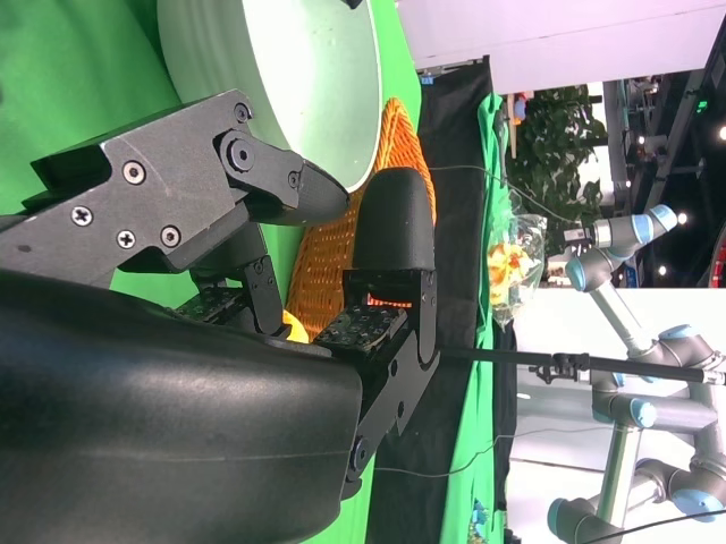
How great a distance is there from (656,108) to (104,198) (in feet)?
19.711

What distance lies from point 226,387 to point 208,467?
0.043 feet

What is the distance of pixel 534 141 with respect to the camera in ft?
14.655

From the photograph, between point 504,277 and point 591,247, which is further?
point 591,247

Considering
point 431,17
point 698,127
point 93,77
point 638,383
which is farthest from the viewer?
point 698,127

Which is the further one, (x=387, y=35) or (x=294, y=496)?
(x=387, y=35)

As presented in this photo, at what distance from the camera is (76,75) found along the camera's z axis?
0.725ft

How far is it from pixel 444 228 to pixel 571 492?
1264mm

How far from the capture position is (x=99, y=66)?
23.3cm

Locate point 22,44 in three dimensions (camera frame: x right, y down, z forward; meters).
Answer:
(-0.156, -0.102, 0.198)

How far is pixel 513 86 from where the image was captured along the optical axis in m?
2.909

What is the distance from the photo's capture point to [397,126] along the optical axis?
0.475 m

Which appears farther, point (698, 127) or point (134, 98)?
point (698, 127)

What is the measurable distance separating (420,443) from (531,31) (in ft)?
8.229

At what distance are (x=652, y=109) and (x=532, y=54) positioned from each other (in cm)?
311.7

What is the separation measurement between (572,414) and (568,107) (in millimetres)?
3777

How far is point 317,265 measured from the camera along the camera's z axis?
39.9cm

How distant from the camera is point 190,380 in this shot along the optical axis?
0.071 m

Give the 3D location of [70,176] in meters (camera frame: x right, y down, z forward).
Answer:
(-0.063, -0.020, 0.093)

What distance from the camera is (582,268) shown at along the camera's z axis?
1512 millimetres

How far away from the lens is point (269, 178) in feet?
0.401

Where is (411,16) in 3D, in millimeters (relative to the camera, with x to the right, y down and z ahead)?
(254, -1479, 2543)

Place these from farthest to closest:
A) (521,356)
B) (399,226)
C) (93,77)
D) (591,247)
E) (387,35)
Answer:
(591,247) → (521,356) → (387,35) → (93,77) → (399,226)
